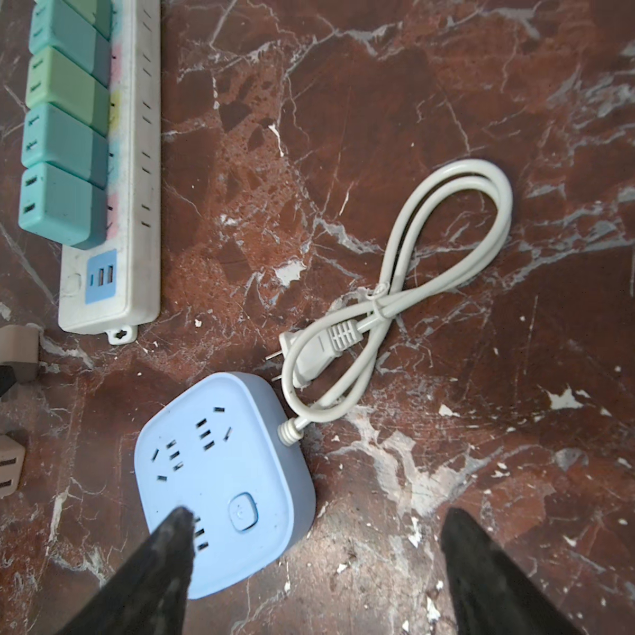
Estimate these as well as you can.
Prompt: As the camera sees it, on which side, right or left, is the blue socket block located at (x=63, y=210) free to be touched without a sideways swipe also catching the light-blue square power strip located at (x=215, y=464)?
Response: left

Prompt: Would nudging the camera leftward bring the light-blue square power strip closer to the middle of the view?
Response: yes

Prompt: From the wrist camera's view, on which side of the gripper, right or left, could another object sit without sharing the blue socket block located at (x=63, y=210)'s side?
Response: right

